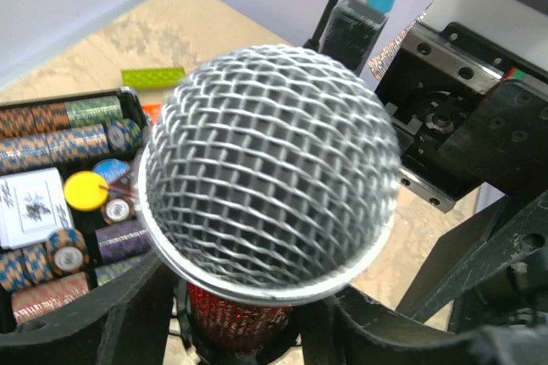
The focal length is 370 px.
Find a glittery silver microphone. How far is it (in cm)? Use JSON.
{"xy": [271, 159], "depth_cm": 7.1}
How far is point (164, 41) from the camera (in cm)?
63.3
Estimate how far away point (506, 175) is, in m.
0.162
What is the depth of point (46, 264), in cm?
37.0
